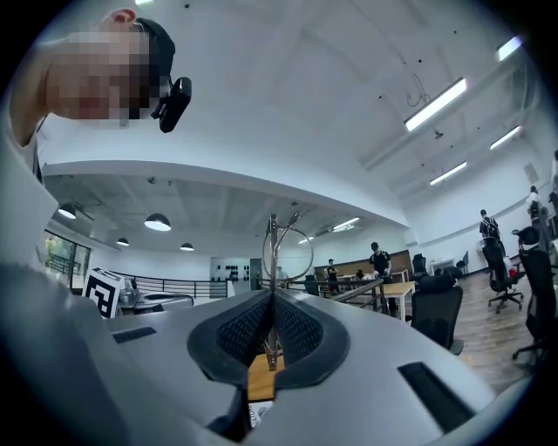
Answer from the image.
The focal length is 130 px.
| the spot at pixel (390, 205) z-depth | 9 ft |
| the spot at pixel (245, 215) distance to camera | 16 ft |
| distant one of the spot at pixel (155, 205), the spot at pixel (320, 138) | the spot at pixel (155, 205) |
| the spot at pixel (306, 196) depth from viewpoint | 5 ft |
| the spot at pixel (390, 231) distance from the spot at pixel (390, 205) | 7 ft |
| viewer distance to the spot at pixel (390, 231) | 14 ft |
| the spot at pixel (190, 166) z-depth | 3 ft |
